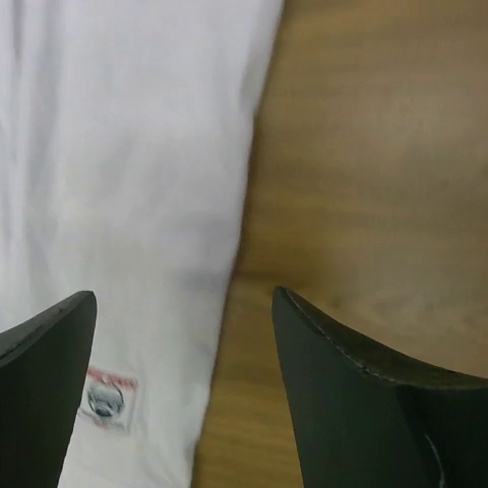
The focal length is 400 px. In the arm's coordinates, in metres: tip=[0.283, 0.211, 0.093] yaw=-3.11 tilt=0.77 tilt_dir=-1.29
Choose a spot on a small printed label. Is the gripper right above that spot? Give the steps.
Small printed label: pixel (110, 393)
Where the gripper would land: (214, 269)
Gap right in the image ≈ -0.062 m
Gap up in the image ≈ -0.076 m
Image right, in the arm's axes = (cos(yaw), sin(yaw)) = (cos(-3.11), sin(-3.11)) = (-1.000, -0.032)
Image up, in the arm's axes = (-sin(yaw), cos(yaw)) = (0.032, -1.000)
Move = gap right · image right + gap up · image up = -0.062 · (-1.000, -0.032) + (-0.076) · (0.032, -1.000) = (0.060, 0.078) m
New position = tip + move = (0.283, 0.211) + (0.060, 0.078) = (0.343, 0.289) m
Length of the move = √(0.060² + 0.078²) = 0.098 m
Lined up (within 0.02 m)? 0.098 ≥ 0.02, so no
